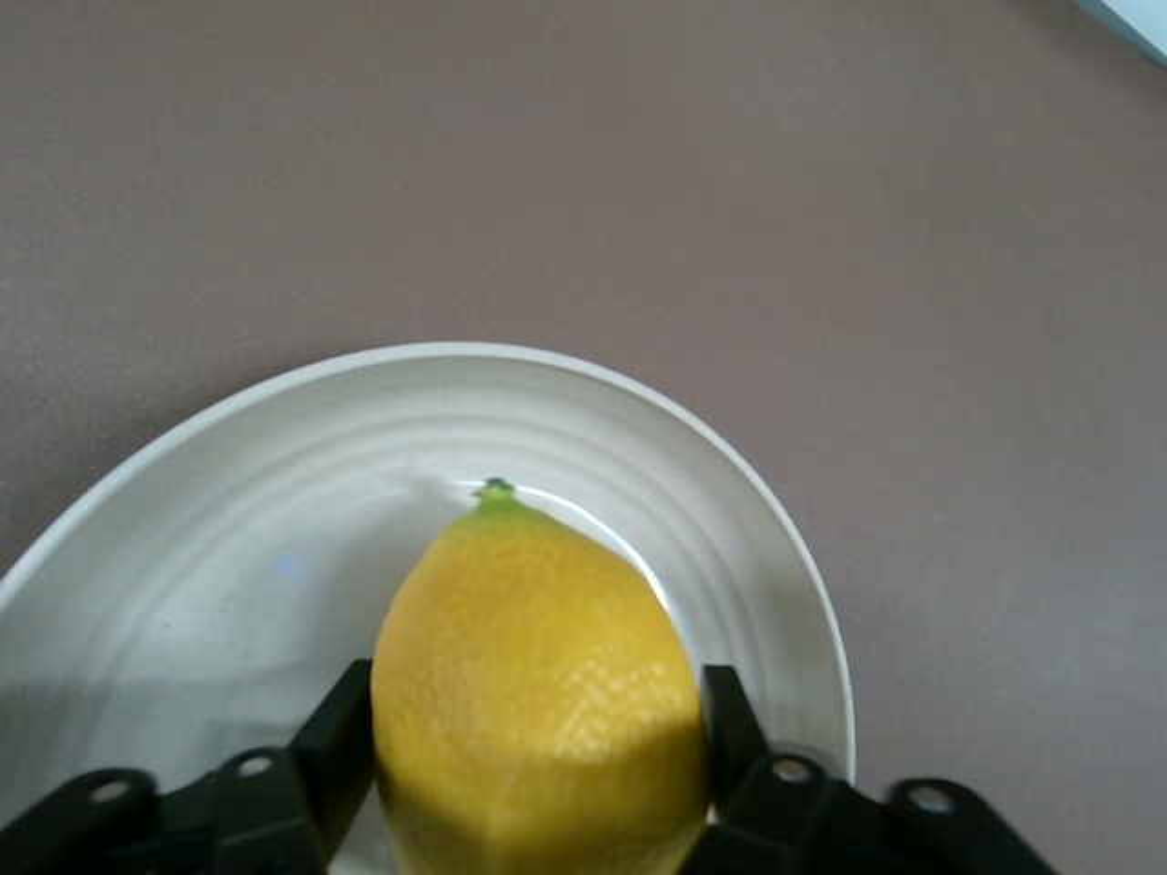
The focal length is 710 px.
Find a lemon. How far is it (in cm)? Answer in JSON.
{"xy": [540, 686], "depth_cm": 11.4}
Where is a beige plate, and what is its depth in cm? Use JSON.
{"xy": [219, 545], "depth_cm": 13.9}
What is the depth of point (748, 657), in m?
0.19
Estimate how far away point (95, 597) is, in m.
0.12
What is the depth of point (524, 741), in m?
0.11
